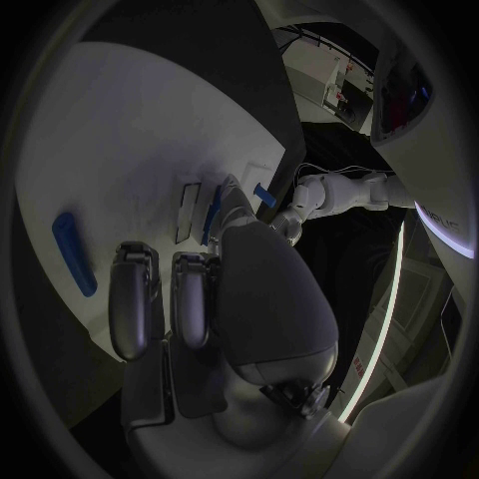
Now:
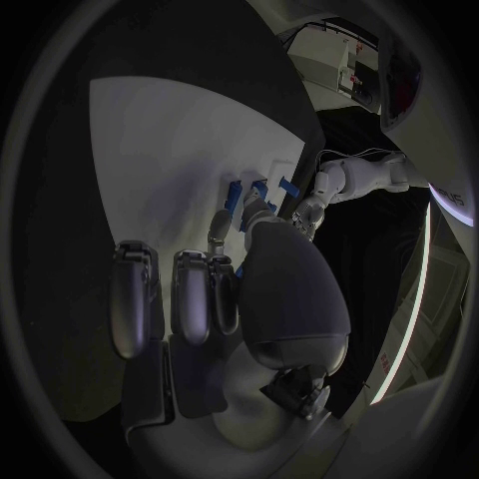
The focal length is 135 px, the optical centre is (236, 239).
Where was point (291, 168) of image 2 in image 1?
[269, 174]
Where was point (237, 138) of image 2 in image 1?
[200, 127]
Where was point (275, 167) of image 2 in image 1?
[250, 171]
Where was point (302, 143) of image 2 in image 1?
[283, 149]
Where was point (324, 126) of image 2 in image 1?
[306, 138]
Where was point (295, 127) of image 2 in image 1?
[278, 130]
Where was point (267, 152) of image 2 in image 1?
[242, 152]
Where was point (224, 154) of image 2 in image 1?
[180, 146]
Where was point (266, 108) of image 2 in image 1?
[245, 97]
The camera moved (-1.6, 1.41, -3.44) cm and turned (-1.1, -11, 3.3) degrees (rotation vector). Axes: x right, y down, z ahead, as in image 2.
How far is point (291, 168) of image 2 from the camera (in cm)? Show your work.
In image 1: (269, 174)
Lens distortion: too large to triangulate
Depth by eye ~ 30.0 cm
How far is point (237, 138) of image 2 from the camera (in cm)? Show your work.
In image 1: (200, 127)
Lens distortion: too large to triangulate
Depth by eye ~ 13.2 cm
